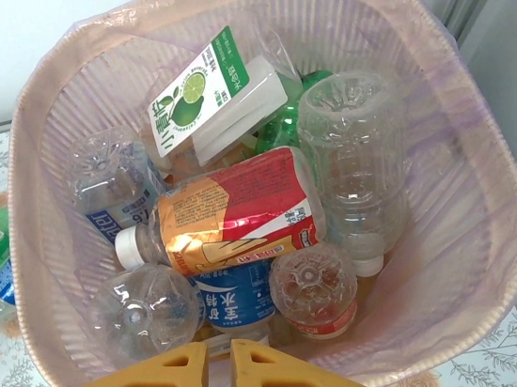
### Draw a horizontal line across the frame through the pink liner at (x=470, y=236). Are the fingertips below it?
yes

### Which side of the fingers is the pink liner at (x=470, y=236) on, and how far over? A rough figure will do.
right by 0.12 m

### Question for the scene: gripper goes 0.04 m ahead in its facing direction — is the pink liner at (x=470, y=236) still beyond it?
yes

